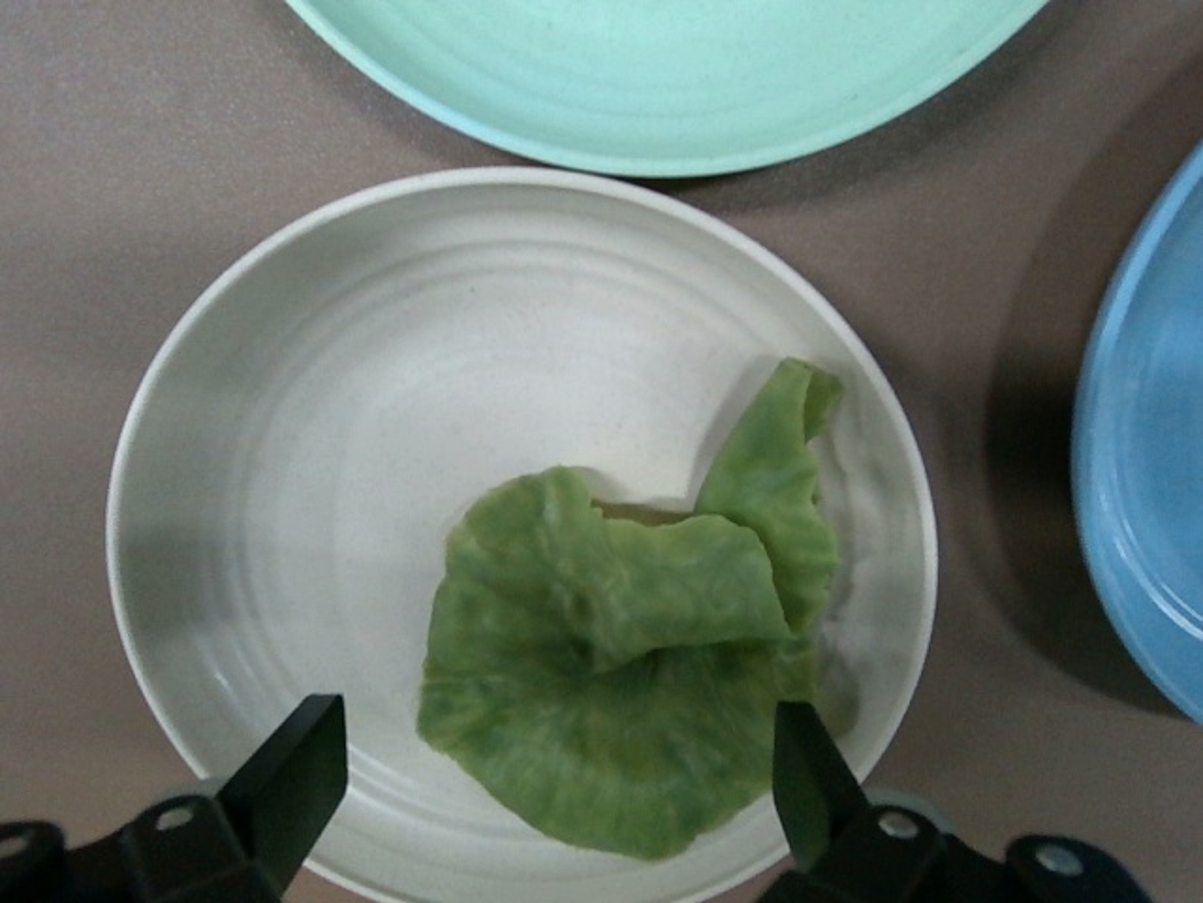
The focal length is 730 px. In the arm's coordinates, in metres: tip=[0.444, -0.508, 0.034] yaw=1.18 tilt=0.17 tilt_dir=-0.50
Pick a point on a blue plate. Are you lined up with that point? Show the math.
Blue plate: at (1138, 414)
Going straight down, the gripper lands at: (570, 666)
Error right in the image ≈ 0.139 m
Error up in the image ≈ 0.066 m
Image right, in the arm's axes = (cos(yaw), sin(yaw)) = (cos(1.18), sin(1.18)) = (0.381, 0.925)
Image up, in the arm's axes = (-sin(yaw), cos(yaw)) = (-0.925, 0.381)
Move = error right · image right + error up · image up = 0.139 · (0.381, 0.925) + 0.066 · (-0.925, 0.381) = (-0.008, 0.154) m
Target = tip + move = (0.444, -0.508) + (-0.008, 0.154) = (0.436, -0.354) m
Length of the move = √((-0.008)² + 0.154²) = 0.154 m
Lined up (within 0.02 m)? 0.154 ≥ 0.02, so no
